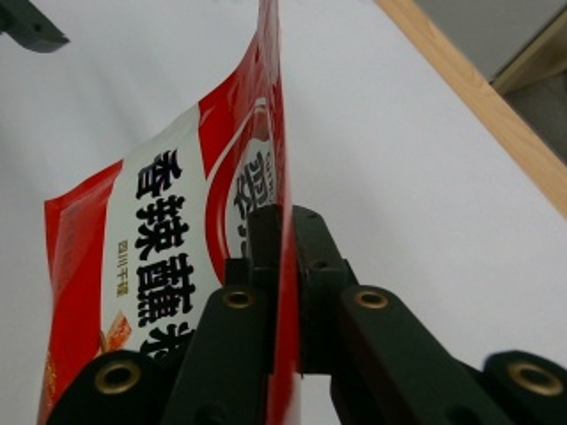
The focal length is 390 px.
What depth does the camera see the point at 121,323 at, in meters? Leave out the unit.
0.163
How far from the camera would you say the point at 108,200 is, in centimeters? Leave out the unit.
19.3
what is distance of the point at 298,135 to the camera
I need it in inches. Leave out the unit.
12.3
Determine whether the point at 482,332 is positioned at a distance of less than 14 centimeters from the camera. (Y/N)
N.
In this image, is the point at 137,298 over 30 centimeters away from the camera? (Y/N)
N.
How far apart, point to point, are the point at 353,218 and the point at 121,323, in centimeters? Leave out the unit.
18.2
